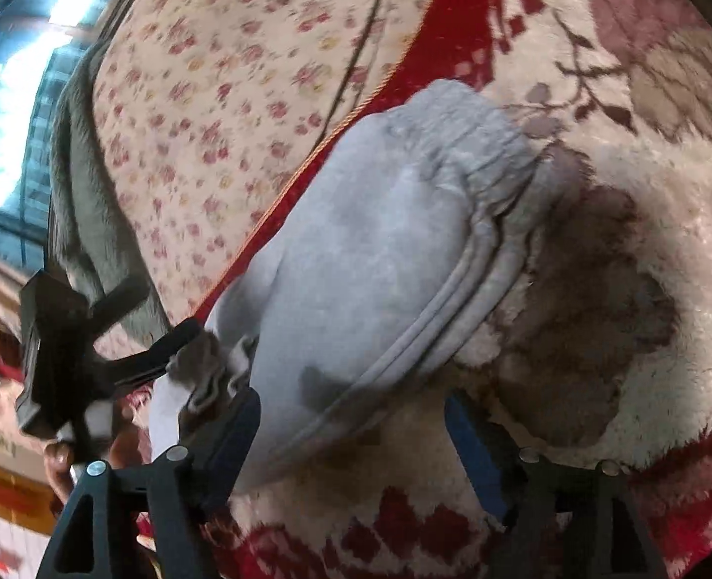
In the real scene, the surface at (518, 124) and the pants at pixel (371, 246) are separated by 0.15 m, point to point.
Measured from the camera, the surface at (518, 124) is 0.17 m away.
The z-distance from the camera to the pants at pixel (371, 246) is 0.13 m.
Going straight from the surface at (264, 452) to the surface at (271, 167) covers 0.37 m.
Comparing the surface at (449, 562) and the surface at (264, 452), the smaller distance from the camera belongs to the surface at (449, 562).
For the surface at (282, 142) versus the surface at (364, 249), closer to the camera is the surface at (364, 249).
